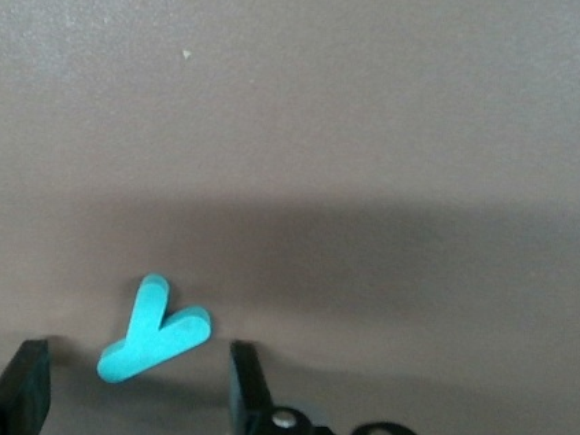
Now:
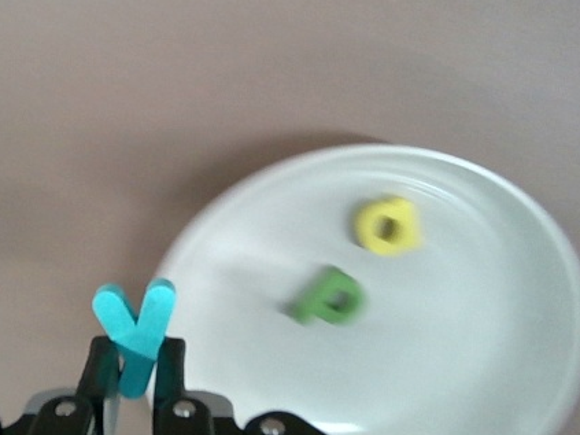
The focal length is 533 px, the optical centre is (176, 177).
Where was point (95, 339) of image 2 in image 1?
on the gripper
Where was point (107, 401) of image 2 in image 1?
on the gripper
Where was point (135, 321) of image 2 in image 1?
moved
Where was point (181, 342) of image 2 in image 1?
on the gripper
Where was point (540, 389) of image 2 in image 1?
out of view
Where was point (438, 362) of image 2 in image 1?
out of view
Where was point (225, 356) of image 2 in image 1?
out of view
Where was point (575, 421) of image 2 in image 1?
out of view
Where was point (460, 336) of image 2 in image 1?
out of view
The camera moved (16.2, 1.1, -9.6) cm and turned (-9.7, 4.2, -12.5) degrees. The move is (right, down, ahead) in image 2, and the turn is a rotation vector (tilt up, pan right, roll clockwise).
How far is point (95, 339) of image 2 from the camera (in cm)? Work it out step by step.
Match in image 1: it moves with the camera, so can't triangulate
Depth ≈ 15.7 cm
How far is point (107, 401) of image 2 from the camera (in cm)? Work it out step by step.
Match in image 1: it moves with the camera, so can't triangulate
Depth ≈ 13.1 cm
